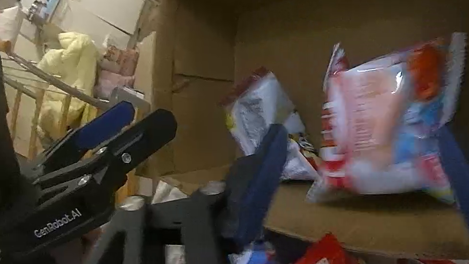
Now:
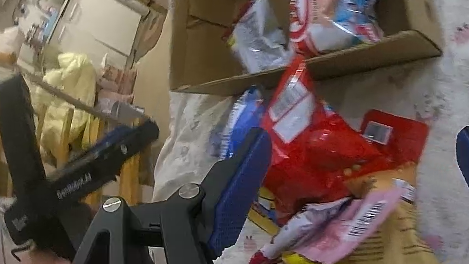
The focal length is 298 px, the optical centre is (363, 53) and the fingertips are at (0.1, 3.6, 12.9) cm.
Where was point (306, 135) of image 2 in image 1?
out of view
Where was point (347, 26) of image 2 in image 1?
[408, 167]
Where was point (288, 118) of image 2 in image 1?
out of view
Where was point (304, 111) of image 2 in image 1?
out of view
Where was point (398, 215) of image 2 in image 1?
out of view
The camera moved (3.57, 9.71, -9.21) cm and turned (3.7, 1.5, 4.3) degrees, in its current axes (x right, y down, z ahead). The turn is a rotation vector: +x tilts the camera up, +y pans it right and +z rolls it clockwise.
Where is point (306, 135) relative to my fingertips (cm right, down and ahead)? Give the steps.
Same point in image 1: out of view, so can't triangulate
Depth ≈ 19.8 cm
Right of the camera ≈ -3.9 cm
Down from the camera ≈ 5.7 cm
Offset = (right, down, depth) − fingertips = (-3.9, 5.7, 19.8) − (0.1, 3.6, 12.9) = (-4.0, 2.1, 6.9) cm
Between the fingers? no
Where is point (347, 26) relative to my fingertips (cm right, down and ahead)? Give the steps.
Same point in image 1: (408, 167)
Lens distortion: small
With the camera's turn undone = (408, 167) rotated by (-3.7, -1.5, -4.3) degrees = (410, 186)
Disparity in y = 186 − 26 = 160 px
Pixels from centre = 186 − 53 = 133 px
Depth = (focal length × move down − pixels from centre × move ahead) / disparity = (298 × 9.71 − 133 × (-9.21)) / 160 = (2893.58 − (-1224.93)) / 160 = 4118.51 / 160 = 25.7 cm
Right of the camera = (x − centre x) × depth / focal length = (347 − 363) × 25.7 / 298 = -1.4 cm
Down from the camera = (y − centre y) × depth / focal length = (26 − 53) × 25.7 / 298 = -2.3 cm
Offset = (right, down, depth) − fingertips = (-1.4, -2.3, 25.7) − (0.1, 3.6, 12.9) = (-1.5, -5.9, 12.8) cm
Between the fingers? no
